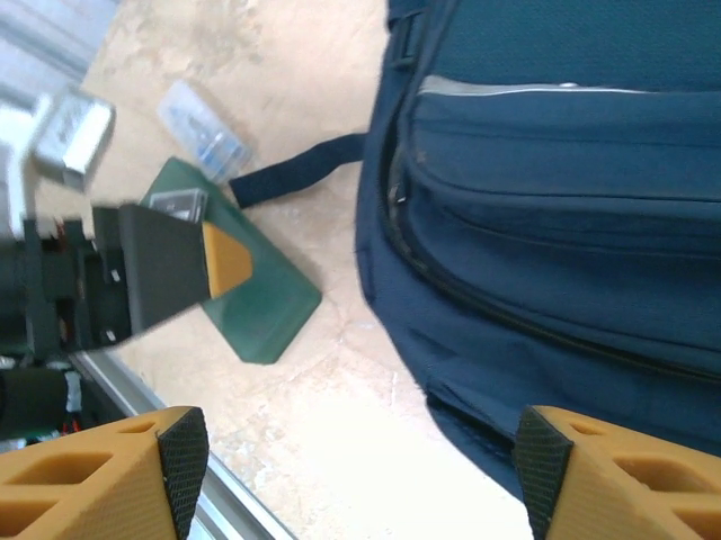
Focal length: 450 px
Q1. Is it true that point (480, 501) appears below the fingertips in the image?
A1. Yes.

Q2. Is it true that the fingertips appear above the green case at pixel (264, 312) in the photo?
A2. No.

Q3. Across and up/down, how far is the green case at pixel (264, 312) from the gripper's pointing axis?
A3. 6.7 centimetres to the left, 9.2 centimetres down.

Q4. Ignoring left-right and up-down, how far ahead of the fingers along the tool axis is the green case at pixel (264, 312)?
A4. 18.9 centimetres.

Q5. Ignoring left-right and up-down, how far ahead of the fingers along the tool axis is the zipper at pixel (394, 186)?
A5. 12.7 centimetres.

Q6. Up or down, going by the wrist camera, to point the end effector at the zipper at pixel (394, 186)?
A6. Up.

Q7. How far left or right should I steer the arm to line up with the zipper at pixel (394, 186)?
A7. 1.4 centimetres to the right.

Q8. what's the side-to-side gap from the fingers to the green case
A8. 6.7 centimetres to the left.

